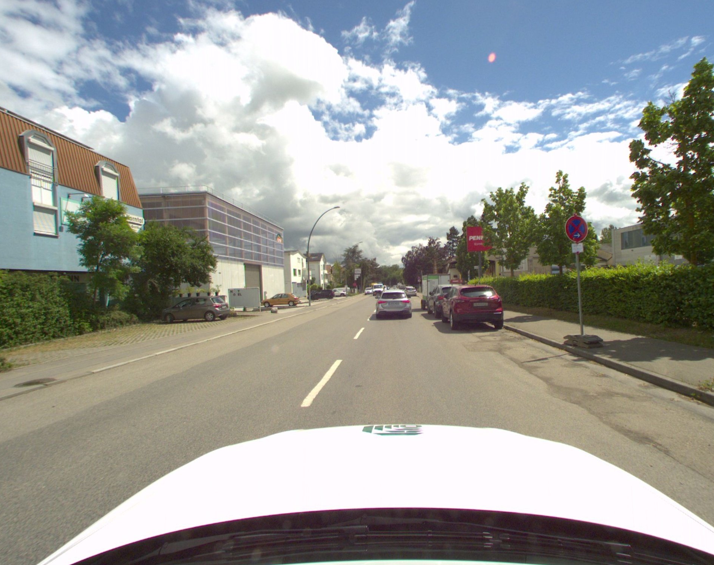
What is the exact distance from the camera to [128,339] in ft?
50.0

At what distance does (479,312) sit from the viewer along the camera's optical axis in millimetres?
12075

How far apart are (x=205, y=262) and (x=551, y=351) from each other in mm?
22833

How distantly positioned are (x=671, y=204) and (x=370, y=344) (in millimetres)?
8622

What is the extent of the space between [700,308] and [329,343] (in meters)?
9.09

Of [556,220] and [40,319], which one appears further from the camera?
[40,319]

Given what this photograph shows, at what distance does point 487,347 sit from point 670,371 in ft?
13.1

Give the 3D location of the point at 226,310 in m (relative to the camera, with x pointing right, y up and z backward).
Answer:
(-7.90, -1.69, -23.20)

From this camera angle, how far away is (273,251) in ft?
197

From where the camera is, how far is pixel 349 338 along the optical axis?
1143 centimetres

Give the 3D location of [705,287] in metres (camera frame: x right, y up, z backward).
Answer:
(7.53, -0.10, -7.22)

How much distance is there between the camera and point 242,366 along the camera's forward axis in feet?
26.2

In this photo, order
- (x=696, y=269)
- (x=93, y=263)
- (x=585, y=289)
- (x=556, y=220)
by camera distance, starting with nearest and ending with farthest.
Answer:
(x=696, y=269), (x=585, y=289), (x=556, y=220), (x=93, y=263)

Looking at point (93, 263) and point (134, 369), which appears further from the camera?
point (93, 263)

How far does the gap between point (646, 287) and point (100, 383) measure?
1287 centimetres

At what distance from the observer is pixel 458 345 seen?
31.2ft

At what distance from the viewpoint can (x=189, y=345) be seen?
12.3m

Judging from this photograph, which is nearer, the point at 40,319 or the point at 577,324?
the point at 577,324

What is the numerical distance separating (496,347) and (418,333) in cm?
360

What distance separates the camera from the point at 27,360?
437 inches

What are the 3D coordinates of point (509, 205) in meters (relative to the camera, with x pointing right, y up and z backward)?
(9.05, 4.42, -20.79)

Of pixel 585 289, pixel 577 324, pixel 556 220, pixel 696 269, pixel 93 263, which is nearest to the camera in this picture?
pixel 696 269

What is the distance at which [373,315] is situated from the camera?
2109 cm
